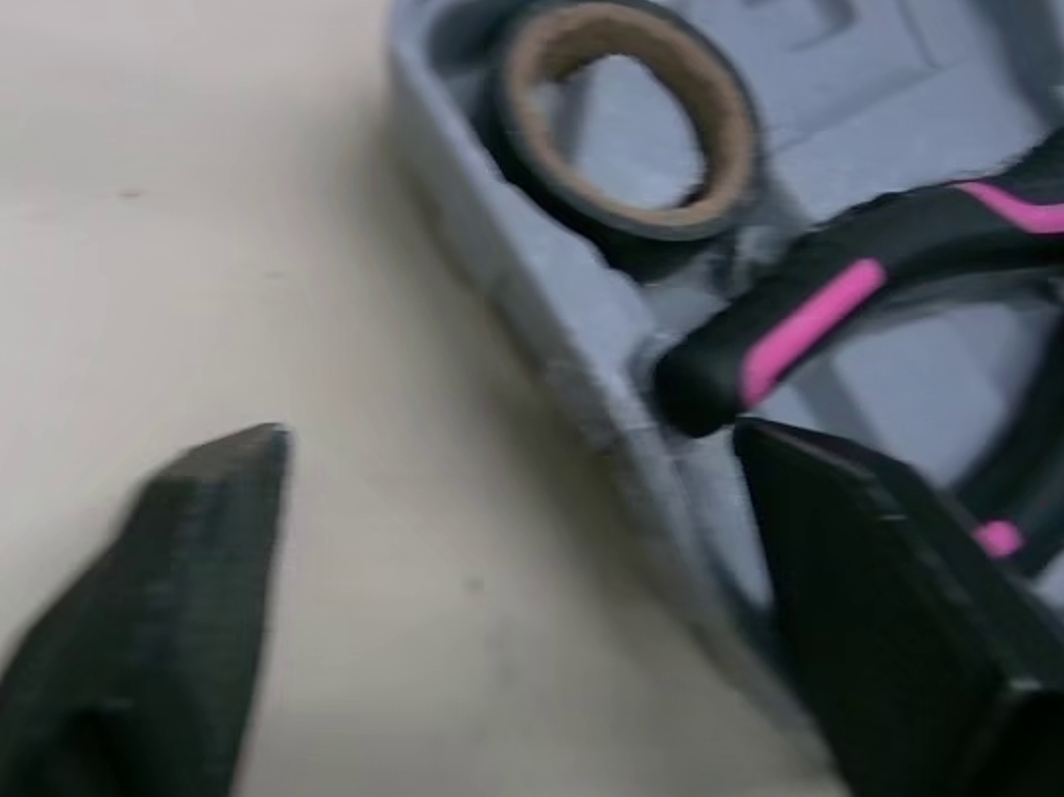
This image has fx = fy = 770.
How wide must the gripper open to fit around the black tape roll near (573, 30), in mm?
The black tape roll near (573, 30): about 41 millimeters.

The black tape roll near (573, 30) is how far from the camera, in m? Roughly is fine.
Maybe 0.11 meters.

